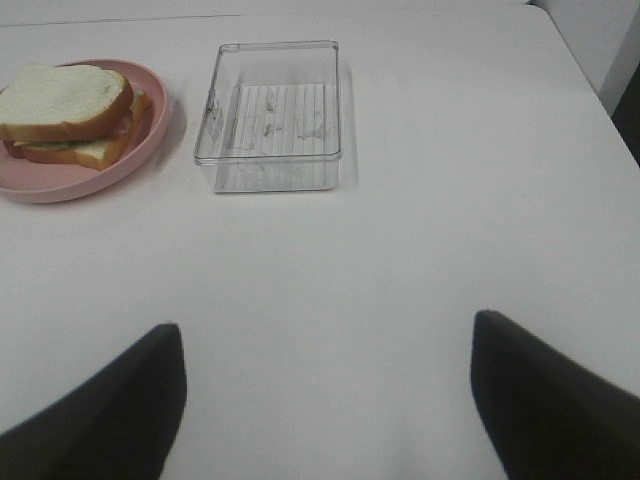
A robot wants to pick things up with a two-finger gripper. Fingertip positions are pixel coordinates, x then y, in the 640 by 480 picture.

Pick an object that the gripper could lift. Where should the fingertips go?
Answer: [[193, 119], [239, 116]]

